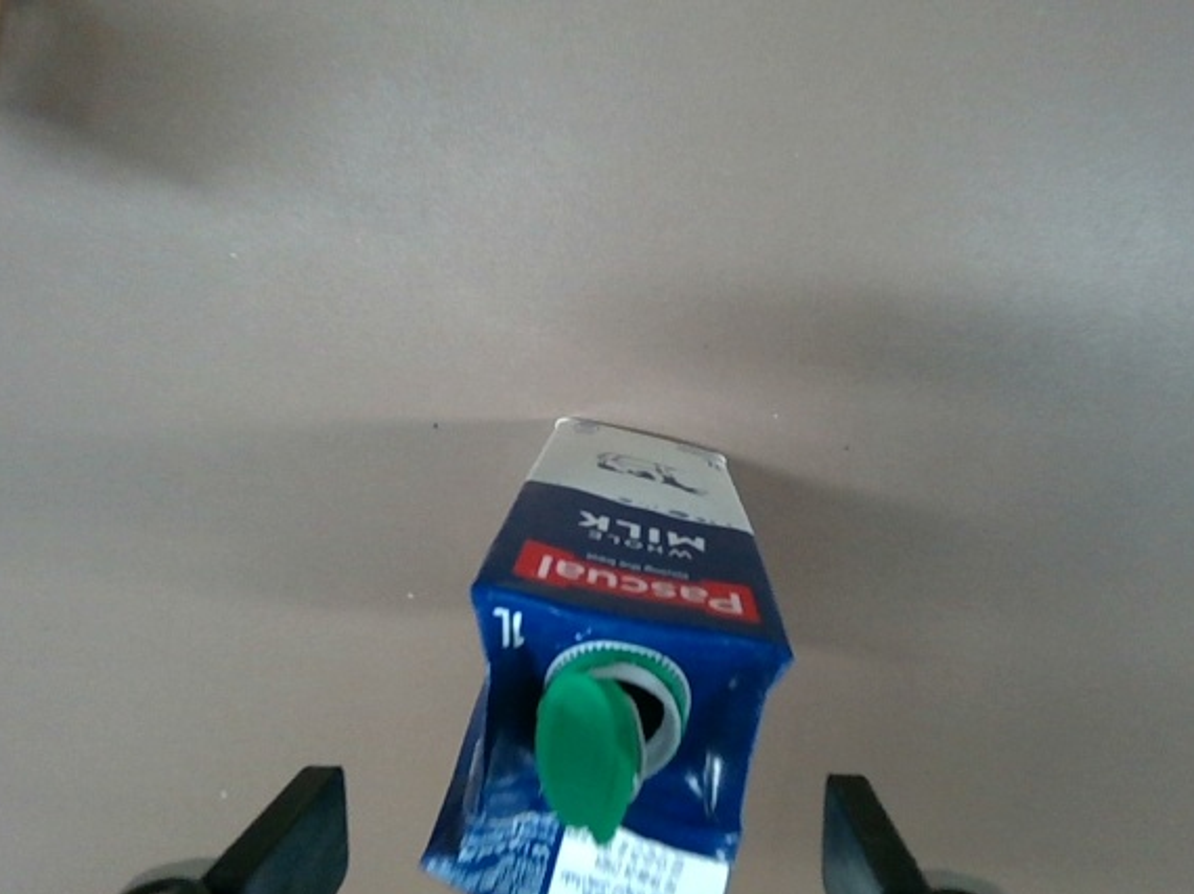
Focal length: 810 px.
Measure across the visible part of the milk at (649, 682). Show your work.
Real size ≈ 6.2 cm
Edge pixels: (483, 648), (762, 706)
Size in the image = √((762 - 483)² + (706 - 648)²) = 285 px
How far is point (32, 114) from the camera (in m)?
0.314
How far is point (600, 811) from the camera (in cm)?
15.3
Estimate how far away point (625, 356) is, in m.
0.341
